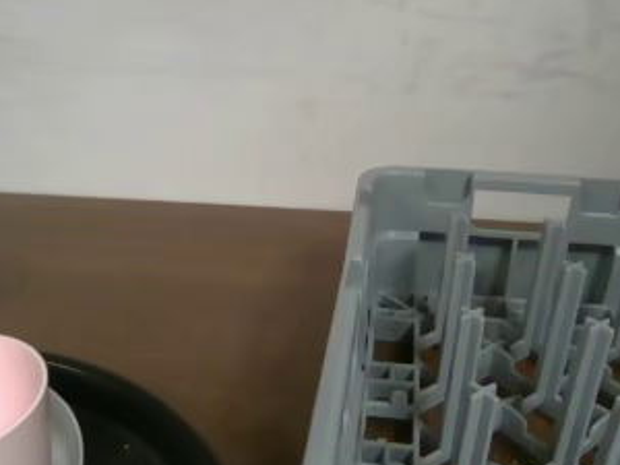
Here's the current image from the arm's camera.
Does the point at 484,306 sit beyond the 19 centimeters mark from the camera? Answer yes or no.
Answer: Yes
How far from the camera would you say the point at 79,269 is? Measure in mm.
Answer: Approximately 521 millimeters.
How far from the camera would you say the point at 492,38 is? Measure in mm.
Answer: 556 millimeters, roughly.
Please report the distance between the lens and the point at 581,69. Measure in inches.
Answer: Estimated at 22.0 inches.
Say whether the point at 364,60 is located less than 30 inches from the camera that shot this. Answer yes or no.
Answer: Yes
